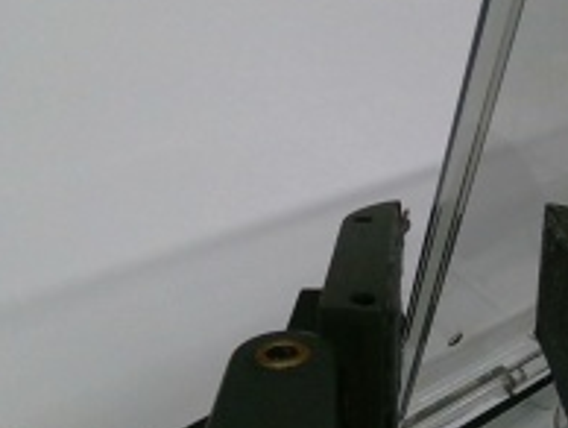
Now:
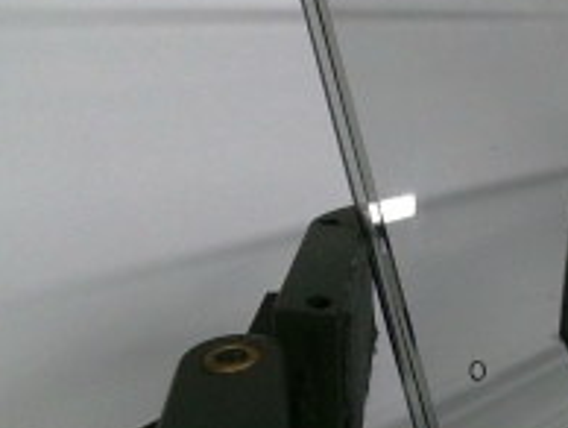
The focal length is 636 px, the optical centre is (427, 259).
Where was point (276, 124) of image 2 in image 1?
[267, 177]
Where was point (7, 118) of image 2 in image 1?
[59, 208]
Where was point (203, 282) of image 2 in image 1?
[217, 308]
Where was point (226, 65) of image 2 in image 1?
[223, 138]
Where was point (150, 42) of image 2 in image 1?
[161, 130]
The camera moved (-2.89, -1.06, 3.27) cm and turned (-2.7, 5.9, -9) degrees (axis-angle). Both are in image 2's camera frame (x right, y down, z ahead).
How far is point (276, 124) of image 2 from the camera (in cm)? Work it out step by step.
In image 1: (267, 177)
Lens distortion: small
Corrected for the turn = (267, 177) rotated by (2.7, -5.9, 9) degrees = (212, 113)
Disparity in x = 212 - 276 = -64 px
Pixels from centre = 212 - 427 = -215 px
Depth = (focal length * move right - pixels from centre * move ahead) / disparity = (636 * (-2.89) - (-215) * 3.27) / (-64) = (-1838.04 - (-703.05)) / (-64) = -1134.99 / (-64) = 17.7 cm
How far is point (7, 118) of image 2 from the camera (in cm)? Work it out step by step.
In image 1: (59, 208)
Lens distortion: small
Corrected for the turn = (59, 208) rotated by (2.7, -5.9, 9) degrees = (-21, 106)
Disparity in x = -21 - 7 = -28 px
Pixels from centre = -21 - 427 = -448 px
Depth = (focal length * move right - pixels from centre * move ahead) / disparity = (636 * (-2.89) - (-448) * 3.27) / (-28) = (-1838.04 - (-1464.96)) / (-28) = -373.08 / (-28) = 13.3 cm
